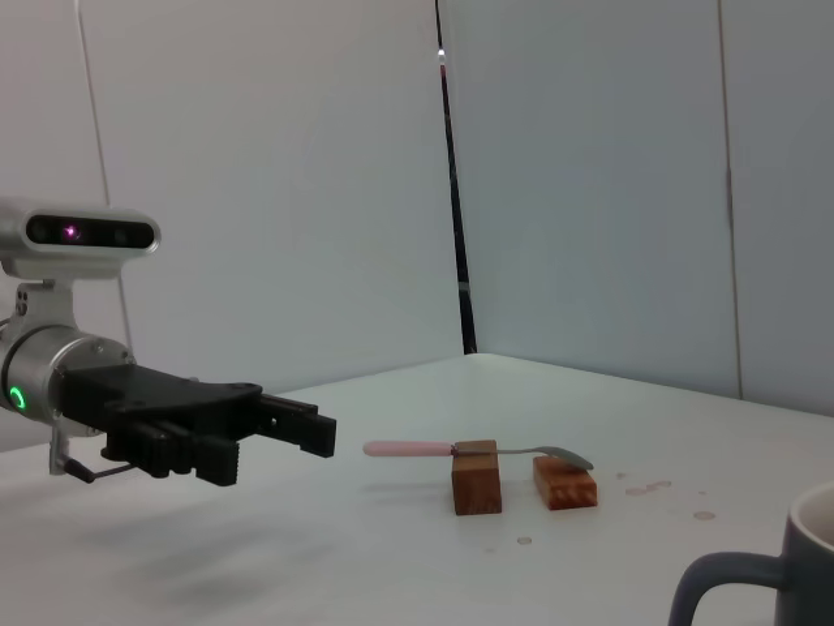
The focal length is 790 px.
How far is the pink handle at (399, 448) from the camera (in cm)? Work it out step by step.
Physical span ≈ 6.1 cm
Edges: (364, 448), (451, 448)
Apparent span = 451 - 364 = 87 px
Depth = focal length · physical span / apparent span = 790 · 6.1 / 87 = 55.4 cm
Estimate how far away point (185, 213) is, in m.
0.85
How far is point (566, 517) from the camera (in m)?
0.49
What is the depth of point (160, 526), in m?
0.54
